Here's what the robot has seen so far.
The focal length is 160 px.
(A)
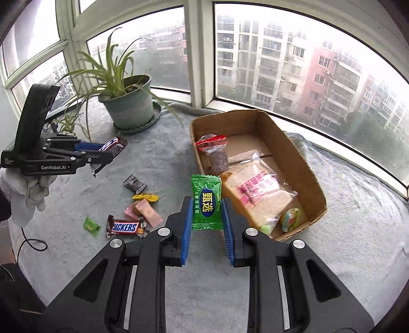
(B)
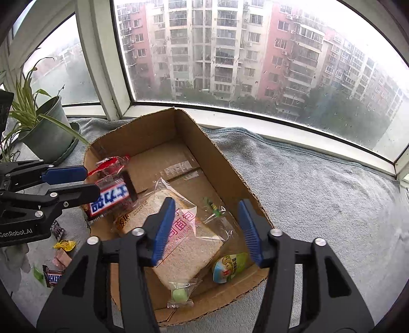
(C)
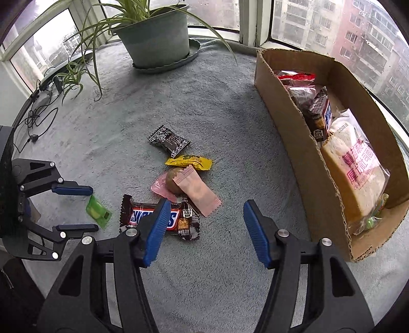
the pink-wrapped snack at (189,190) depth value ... 6in
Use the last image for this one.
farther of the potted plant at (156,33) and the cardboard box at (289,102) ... The potted plant
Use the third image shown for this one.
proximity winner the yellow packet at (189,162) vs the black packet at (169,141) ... The yellow packet
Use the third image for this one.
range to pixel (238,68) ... 9in
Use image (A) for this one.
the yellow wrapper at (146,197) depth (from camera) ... 10in
